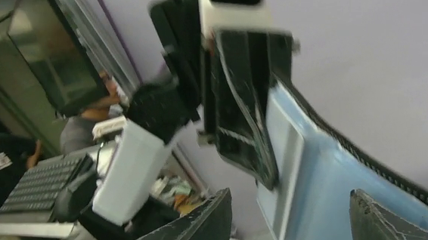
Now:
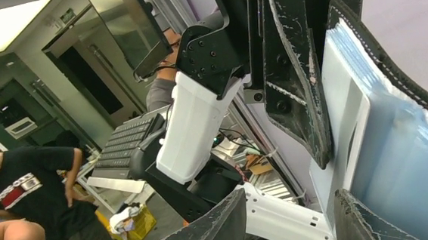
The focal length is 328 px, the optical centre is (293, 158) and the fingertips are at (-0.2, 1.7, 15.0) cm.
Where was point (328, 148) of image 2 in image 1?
[274, 175]
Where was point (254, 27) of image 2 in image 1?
[208, 87]
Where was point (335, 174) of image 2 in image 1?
[279, 196]
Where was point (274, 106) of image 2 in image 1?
[225, 147]
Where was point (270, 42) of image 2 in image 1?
[221, 99]
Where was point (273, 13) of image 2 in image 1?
[226, 77]
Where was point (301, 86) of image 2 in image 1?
[250, 131]
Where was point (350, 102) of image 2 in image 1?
[289, 140]
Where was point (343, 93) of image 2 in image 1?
[284, 134]
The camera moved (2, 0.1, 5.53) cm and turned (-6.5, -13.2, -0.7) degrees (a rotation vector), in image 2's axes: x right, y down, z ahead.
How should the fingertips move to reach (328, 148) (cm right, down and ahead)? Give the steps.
In image 1: (274, 175)
Lens distortion: small
With the camera's turn undone = (274, 175) rotated by (6.5, 13.2, 0.7) degrees = (350, 138)
Parallax in x = 350 - 328 = 22 px
Pixels from centre = 350 - 293 = 57 px
Depth = (focal length * move right - pixels from centre * move ahead) / parallax = (328 * 2 - 57 * 5.53) / 22 = (656 - 315.21) / 22 = 340.79 / 22 = 15.5 cm
Right of the camera = (x - centre x) * depth / focal length = (328 - 293) * 15.5 / 328 = 1.7 cm
Down from the camera = (y - centre y) * depth / focal length = (148 - 158) * 15.5 / 328 = -0.5 cm
From the fingertips = (right, down, depth) - fingertips = (1.7, -0.5, 15.5) - (-0.2, 1.7, 15.0) = (1.9, -2.2, 0.5) cm
Between the fingers? no
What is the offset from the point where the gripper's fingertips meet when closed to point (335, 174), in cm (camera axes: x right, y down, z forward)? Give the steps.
In image 1: (279, 196)
Lens distortion: small
With the camera's turn undone = (279, 196) rotated by (6.5, 13.2, 0.7) degrees = (355, 159)
Parallax in x = 355 - 335 = 20 px
Pixels from centre = 355 - 293 = 62 px
Depth = (focal length * move right - pixels from centre * move ahead) / parallax = (328 * 2 - 62 * 5.53) / 20 = (656 - 342.86) / 20 = 313.14 / 20 = 15.7 cm
Right of the camera = (x - centre x) * depth / focal length = (335 - 293) * 15.7 / 328 = 2.0 cm
Down from the camera = (y - centre y) * depth / focal length = (174 - 158) * 15.7 / 328 = 0.8 cm
From the fingertips = (right, down, depth) - fingertips = (2.0, 0.8, 15.7) - (-0.2, 1.7, 15.0) = (2.2, -0.9, 0.7) cm
Between the fingers? maybe
